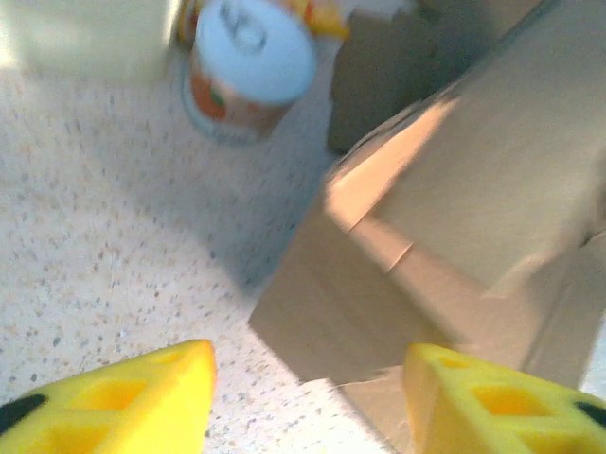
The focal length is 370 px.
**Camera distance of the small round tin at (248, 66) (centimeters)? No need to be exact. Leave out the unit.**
22

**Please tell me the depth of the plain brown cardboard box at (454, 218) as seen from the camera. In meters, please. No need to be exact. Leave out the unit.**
0.10

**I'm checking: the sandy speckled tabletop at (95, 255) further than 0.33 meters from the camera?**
No

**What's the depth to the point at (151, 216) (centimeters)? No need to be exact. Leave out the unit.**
23

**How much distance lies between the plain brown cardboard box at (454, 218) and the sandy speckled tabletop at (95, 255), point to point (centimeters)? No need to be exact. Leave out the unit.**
20

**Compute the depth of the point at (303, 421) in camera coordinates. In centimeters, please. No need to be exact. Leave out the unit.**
24

